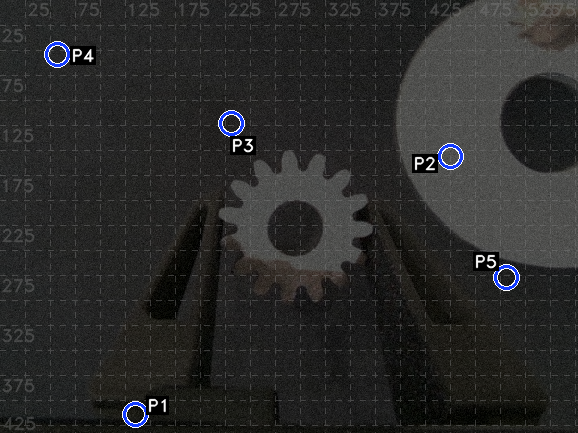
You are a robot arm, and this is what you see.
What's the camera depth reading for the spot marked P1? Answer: 2.5 inches or so.
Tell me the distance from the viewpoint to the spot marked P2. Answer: Estimated at 7.8 inches.
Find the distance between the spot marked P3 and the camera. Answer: 8.1 inches or so.
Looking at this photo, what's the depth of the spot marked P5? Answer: I'd estimate 7.9 inches.
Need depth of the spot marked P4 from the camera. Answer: Estimated at 8.2 inches.
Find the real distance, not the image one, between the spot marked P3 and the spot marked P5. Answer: Roughly 6.2 inches.
